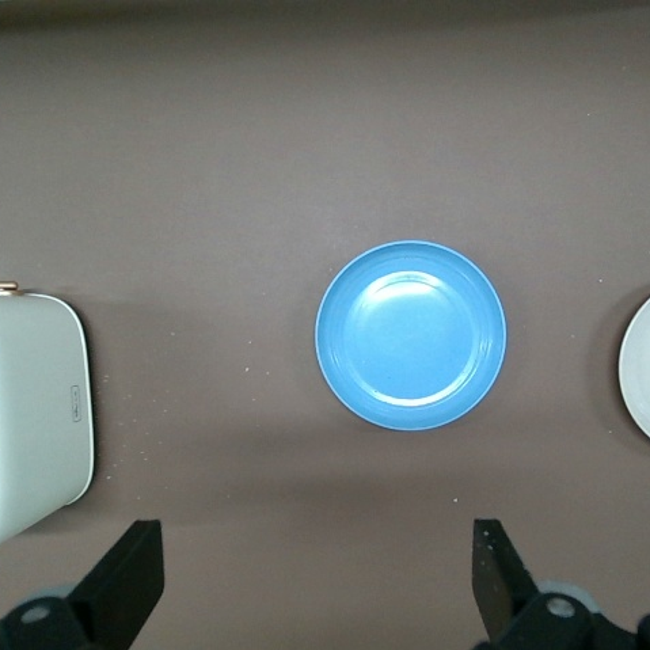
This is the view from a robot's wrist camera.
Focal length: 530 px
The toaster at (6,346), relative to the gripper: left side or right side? Left.
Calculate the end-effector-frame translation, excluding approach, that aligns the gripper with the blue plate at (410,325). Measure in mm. 71 mm to the right, 34 mm up.
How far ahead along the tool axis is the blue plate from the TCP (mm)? 403 mm.
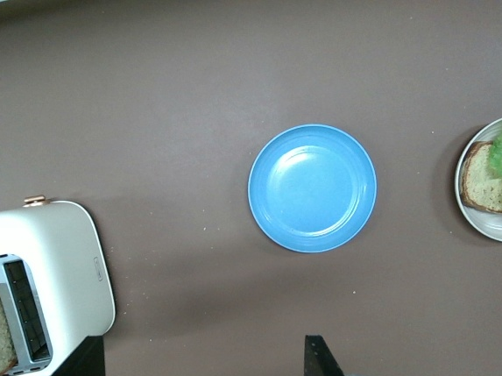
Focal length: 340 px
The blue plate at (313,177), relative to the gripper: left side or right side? Right.
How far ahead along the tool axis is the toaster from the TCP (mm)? 239 mm.
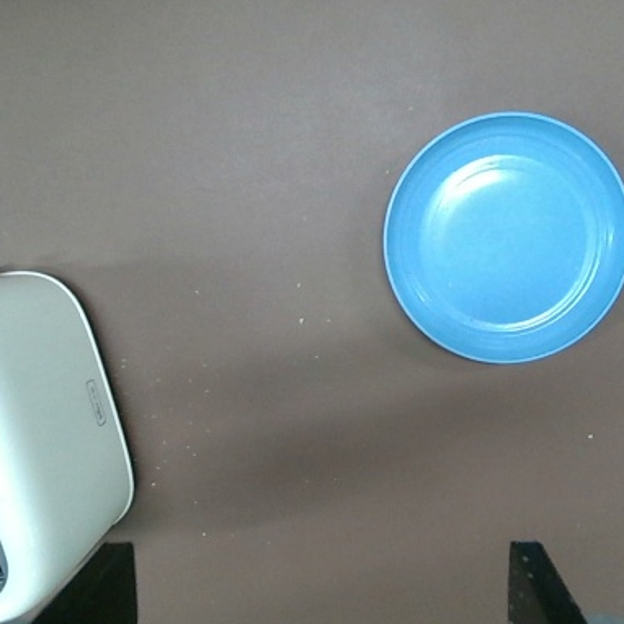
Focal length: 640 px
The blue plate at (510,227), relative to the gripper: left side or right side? Right.
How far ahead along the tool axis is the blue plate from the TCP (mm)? 360 mm.
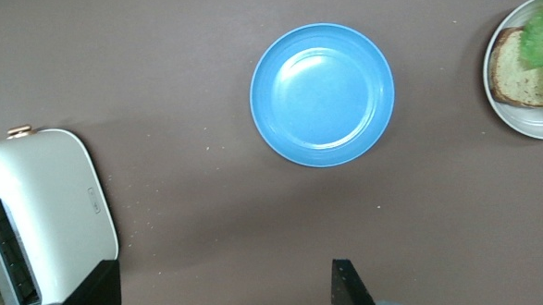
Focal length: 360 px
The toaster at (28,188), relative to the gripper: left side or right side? Left.
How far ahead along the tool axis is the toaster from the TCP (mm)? 229 mm.
